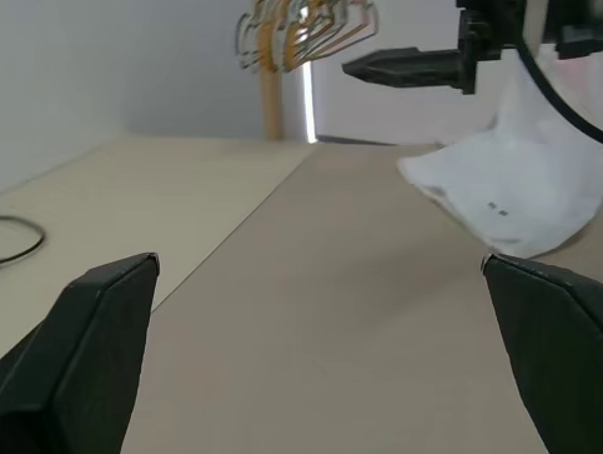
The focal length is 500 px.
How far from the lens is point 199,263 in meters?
0.467

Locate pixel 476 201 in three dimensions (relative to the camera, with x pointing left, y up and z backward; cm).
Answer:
(-18.7, 2.7, -54.1)

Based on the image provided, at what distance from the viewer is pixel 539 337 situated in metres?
0.086

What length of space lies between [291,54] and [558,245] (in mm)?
420

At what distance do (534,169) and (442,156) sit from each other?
11.5cm

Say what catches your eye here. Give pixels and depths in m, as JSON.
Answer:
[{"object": "shorts", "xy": [513, 194], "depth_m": 0.553}]

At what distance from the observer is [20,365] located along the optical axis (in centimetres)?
6.1

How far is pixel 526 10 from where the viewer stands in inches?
11.05

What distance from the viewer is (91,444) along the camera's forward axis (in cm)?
6.6

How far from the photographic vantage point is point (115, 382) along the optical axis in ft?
0.245

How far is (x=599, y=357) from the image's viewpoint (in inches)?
2.78

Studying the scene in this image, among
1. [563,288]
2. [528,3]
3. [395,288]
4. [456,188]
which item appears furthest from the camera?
[456,188]

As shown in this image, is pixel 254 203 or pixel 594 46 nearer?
pixel 594 46

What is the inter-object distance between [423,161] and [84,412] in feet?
2.093

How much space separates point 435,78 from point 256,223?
0.280 metres

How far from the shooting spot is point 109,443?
72 mm

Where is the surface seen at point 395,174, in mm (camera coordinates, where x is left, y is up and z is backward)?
(-119, 67, -641)

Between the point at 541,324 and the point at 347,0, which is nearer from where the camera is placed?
the point at 541,324
